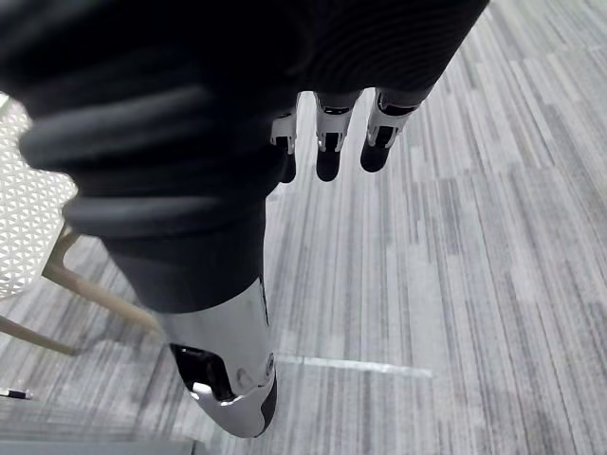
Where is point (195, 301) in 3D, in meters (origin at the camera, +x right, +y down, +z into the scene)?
(-0.019, 0.012, 0.055)

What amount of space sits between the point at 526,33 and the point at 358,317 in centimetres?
115.1

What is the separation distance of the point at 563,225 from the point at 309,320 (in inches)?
22.26

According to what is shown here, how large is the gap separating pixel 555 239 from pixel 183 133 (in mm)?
759

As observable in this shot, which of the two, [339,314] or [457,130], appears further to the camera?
[457,130]

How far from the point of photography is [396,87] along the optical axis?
2.77 inches

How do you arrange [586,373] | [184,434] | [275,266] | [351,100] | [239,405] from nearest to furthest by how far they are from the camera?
[239,405], [351,100], [586,373], [184,434], [275,266]

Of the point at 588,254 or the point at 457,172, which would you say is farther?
the point at 457,172

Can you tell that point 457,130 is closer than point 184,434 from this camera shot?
No

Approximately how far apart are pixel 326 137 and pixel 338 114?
2.3 cm

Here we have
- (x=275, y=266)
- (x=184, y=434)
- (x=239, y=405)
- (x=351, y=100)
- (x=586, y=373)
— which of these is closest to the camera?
(x=239, y=405)

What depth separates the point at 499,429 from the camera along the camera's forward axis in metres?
0.448

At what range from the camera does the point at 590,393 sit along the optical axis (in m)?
0.431

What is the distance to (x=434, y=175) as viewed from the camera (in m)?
0.762

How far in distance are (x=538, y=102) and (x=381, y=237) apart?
59.9 centimetres

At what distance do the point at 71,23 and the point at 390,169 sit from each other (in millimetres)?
859

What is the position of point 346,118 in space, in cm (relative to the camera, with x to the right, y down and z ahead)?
(2.5, -5.8, 13.9)

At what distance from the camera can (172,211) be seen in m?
0.045

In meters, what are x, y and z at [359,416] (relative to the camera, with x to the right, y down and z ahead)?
(0.117, 0.323, 0.517)

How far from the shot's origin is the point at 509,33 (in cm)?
99.4

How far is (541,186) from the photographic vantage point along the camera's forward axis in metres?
0.650

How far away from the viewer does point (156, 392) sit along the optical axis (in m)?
0.656

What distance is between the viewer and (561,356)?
18.49 inches
